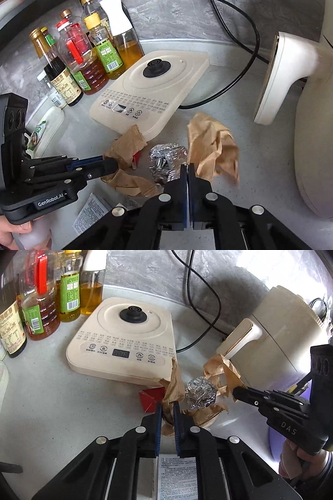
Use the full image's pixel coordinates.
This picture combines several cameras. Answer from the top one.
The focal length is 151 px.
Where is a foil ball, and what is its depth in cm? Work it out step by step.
Position in the image: (167, 159)
Endpoints: (162, 185), (170, 143)
Apparent span = sqrt((170 - 162)^2 + (185 - 143)^2) = 43 px
Physical span ≈ 4.5 cm
Depth = focal length * physical span / apparent span = 151 * 4.5 / 43 = 15.8 cm
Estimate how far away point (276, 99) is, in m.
0.126
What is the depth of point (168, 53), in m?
0.304
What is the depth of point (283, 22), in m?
0.158
